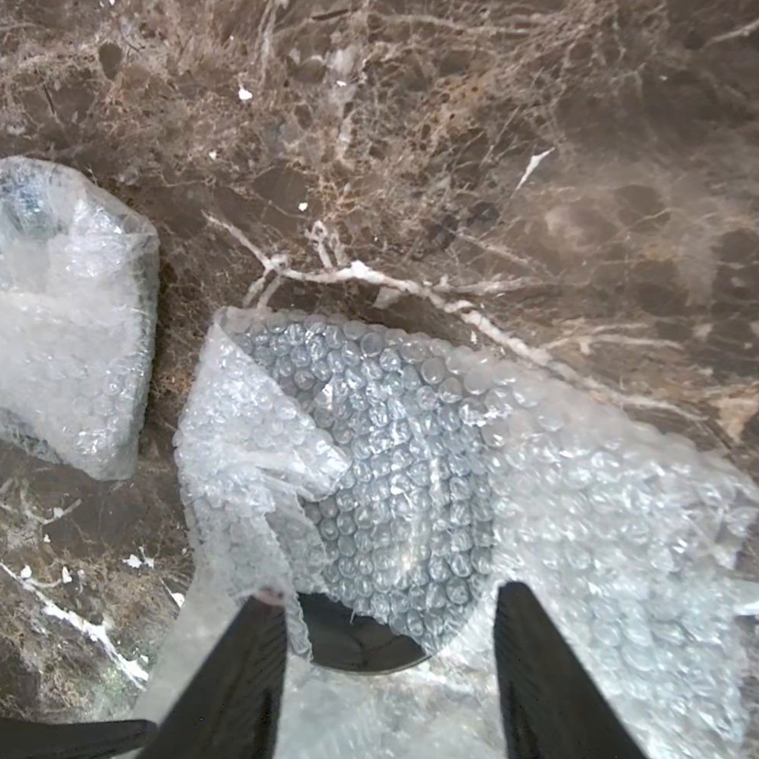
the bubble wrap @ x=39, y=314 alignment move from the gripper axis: Left 175 mm, then down 25 mm
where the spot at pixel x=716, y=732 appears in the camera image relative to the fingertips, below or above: Below
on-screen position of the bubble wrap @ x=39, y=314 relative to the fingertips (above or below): Above
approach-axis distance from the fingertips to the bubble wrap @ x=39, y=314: 166 mm
